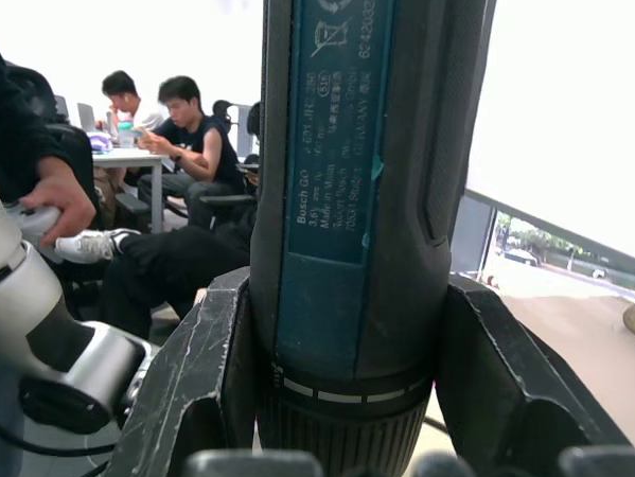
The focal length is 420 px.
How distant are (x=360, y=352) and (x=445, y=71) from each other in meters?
0.047

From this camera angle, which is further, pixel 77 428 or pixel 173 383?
pixel 77 428

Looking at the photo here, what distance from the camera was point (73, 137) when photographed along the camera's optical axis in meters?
1.194

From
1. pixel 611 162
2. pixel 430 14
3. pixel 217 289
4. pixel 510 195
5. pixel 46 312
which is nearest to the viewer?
pixel 430 14

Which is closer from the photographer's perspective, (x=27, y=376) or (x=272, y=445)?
(x=272, y=445)

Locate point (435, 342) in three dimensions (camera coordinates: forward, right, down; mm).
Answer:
(79, 22, 20)

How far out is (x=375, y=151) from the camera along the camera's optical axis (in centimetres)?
6.0

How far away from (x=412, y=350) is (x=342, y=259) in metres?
0.023

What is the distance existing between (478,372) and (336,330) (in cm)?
2.4

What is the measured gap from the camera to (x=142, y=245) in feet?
3.748

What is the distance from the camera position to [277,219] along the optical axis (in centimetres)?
6.7

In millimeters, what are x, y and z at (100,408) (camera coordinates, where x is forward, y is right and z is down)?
(290, -153, 120)

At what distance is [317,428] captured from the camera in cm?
7.7

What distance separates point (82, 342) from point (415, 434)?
296mm

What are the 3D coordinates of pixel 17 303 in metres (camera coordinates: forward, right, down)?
(0.270, -0.198, 0.043)

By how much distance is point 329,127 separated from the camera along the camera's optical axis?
0.199 feet

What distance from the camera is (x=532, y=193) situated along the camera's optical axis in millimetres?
1118

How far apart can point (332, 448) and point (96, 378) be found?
0.909 feet

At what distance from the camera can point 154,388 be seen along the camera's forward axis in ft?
0.197

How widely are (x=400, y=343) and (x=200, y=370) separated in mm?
34

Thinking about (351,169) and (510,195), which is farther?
(510,195)

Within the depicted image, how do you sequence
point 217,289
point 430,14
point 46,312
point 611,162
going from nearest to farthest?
point 430,14
point 217,289
point 46,312
point 611,162

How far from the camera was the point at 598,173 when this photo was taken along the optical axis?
927 millimetres
